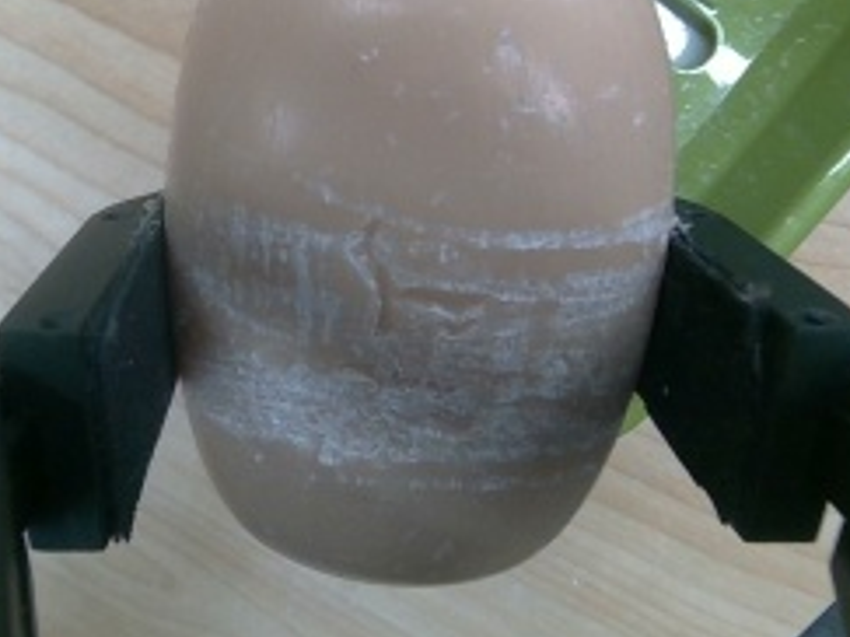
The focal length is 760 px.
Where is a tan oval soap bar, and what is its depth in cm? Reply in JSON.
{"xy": [421, 218], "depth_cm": 7.7}
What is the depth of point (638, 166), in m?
0.081
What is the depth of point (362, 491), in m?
0.088
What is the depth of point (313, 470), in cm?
8.8
